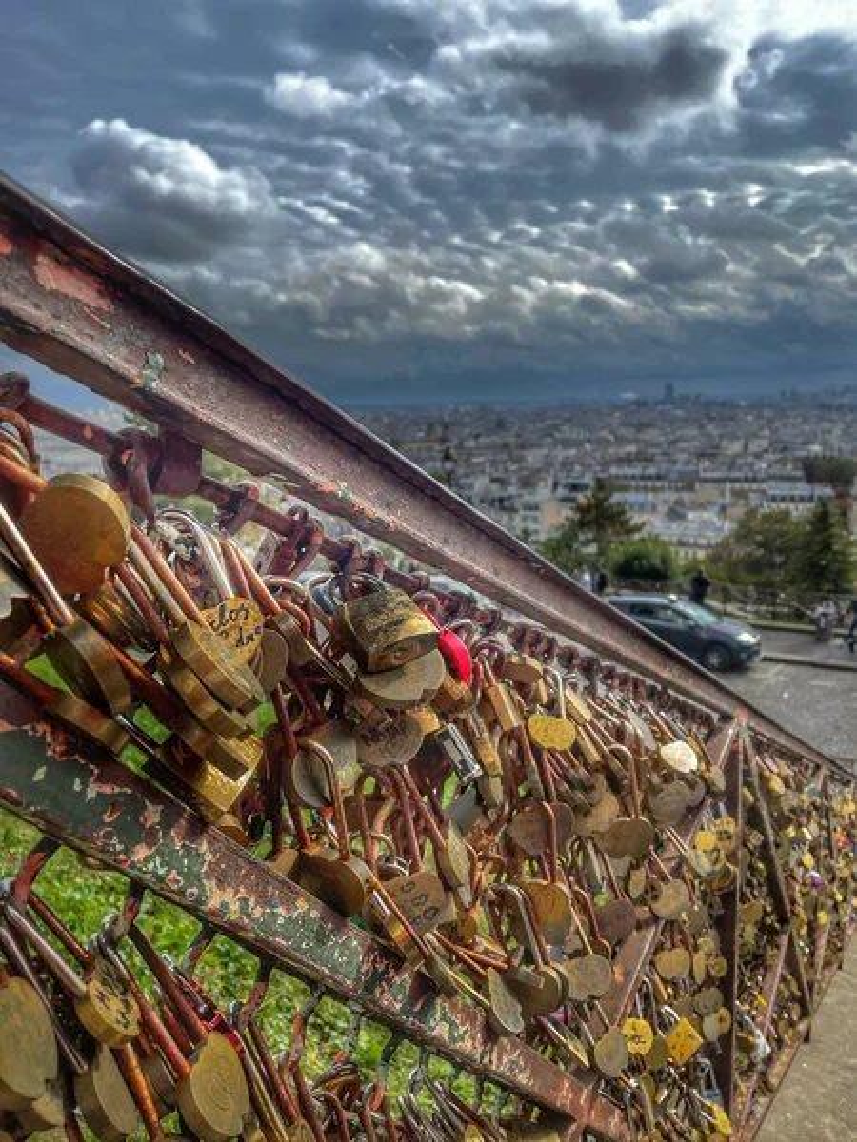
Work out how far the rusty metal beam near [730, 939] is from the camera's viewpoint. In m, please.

About 3.31 m

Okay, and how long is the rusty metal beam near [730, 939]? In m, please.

About 0.90 m

